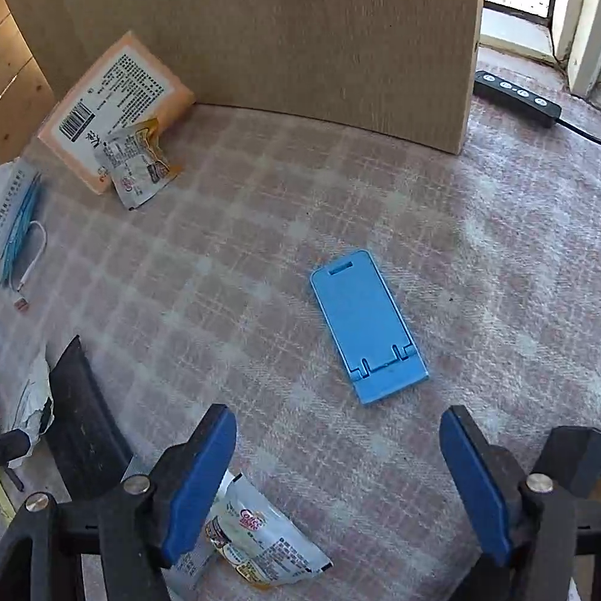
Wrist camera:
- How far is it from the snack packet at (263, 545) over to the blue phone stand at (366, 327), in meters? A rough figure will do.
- Roughly 0.12 meters in a straight line.
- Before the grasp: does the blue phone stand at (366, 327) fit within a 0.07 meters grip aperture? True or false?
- True
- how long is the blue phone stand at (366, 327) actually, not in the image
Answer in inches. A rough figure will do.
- About 3 inches.
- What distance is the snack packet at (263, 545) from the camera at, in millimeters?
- Its depth is about 149 millimeters.
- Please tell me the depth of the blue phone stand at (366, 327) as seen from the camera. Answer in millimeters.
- Around 187 millimeters.
